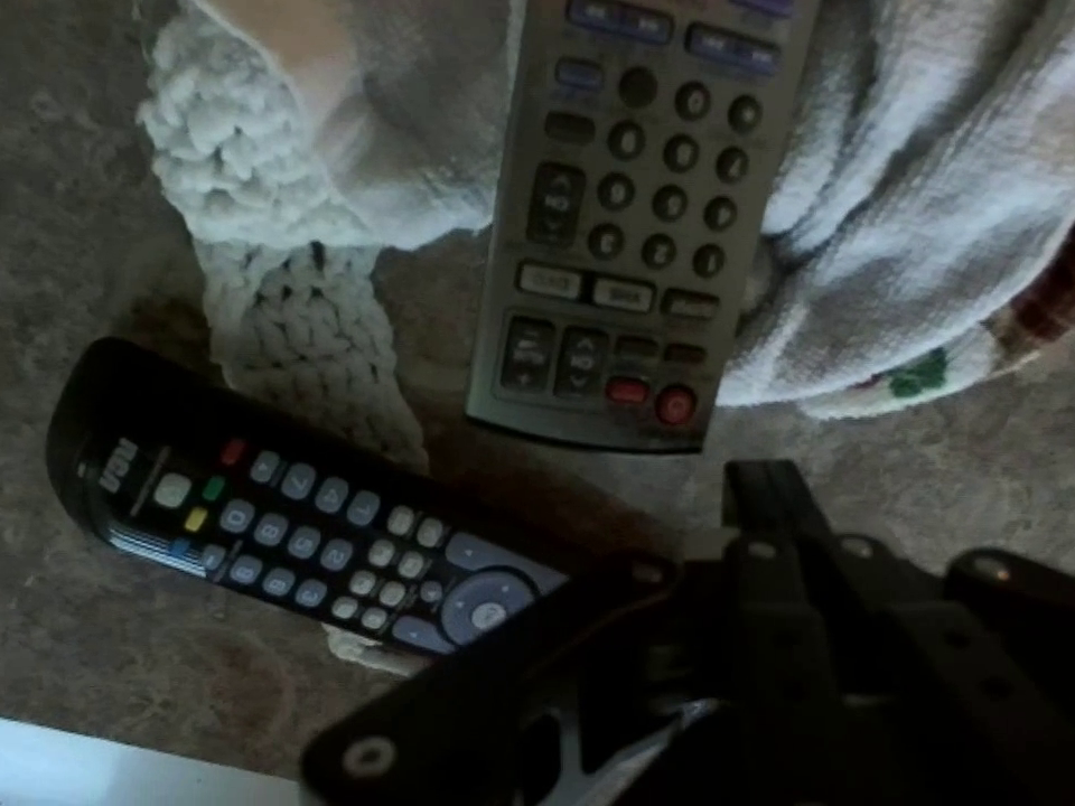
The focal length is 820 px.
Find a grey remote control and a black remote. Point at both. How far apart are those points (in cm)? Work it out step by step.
Grey remote control: at (629, 224), depth ≈ 14.7 cm
Black remote: at (323, 527), depth ≈ 20.4 cm
Gap in the image plane ≈ 9.8 cm
Depth gap = 20.4 - 14.7 = 5.7 cm
Total distance = √(gap in the image plane² + depth gap²) = √(9.8² + 5.7²) = 11.3 cm
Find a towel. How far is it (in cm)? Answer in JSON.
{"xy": [938, 191], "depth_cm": 16.2}
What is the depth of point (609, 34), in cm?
13.7
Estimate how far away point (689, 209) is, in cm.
14.9
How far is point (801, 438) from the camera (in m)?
0.253
